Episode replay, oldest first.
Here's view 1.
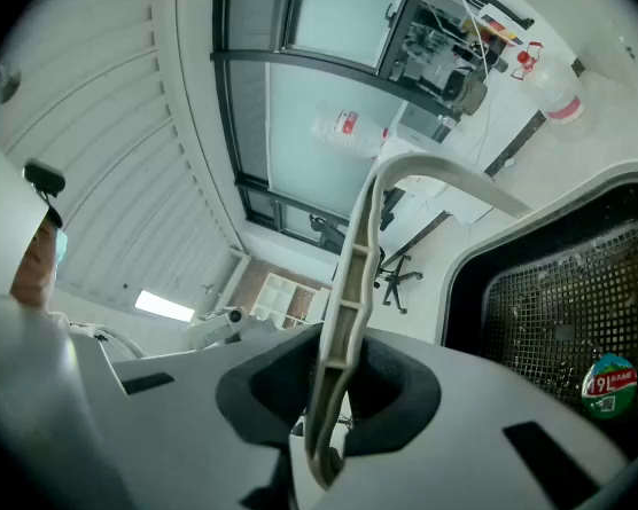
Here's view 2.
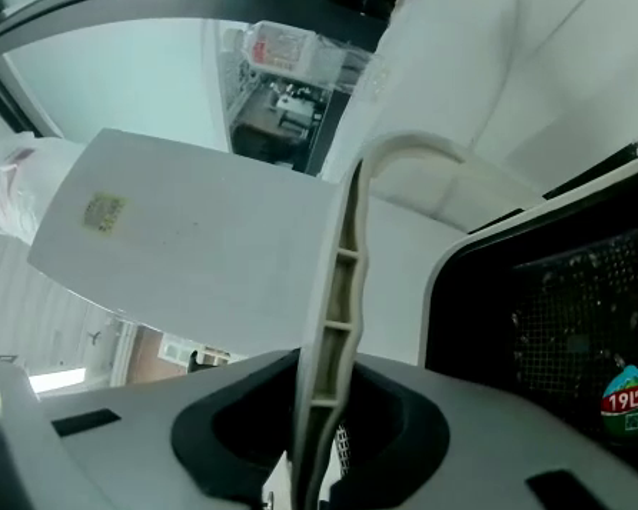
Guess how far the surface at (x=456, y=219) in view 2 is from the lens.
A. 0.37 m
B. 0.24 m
A. 0.37 m
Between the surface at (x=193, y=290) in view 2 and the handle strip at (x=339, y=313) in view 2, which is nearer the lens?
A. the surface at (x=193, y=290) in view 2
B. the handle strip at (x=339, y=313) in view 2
B. the handle strip at (x=339, y=313) in view 2
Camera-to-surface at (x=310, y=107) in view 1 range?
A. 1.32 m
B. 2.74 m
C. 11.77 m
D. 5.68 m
A. 1.32 m
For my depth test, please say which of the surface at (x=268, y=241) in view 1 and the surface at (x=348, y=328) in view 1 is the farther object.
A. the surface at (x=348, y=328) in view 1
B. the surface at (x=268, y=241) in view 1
B. the surface at (x=268, y=241) in view 1
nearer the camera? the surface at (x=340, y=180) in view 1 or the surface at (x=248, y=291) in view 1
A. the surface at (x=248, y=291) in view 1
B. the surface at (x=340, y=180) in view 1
B. the surface at (x=340, y=180) in view 1
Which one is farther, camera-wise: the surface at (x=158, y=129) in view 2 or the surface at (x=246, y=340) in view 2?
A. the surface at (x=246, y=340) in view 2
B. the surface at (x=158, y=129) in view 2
B. the surface at (x=158, y=129) in view 2
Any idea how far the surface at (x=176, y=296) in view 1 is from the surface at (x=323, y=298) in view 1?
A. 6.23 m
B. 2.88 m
B. 2.88 m
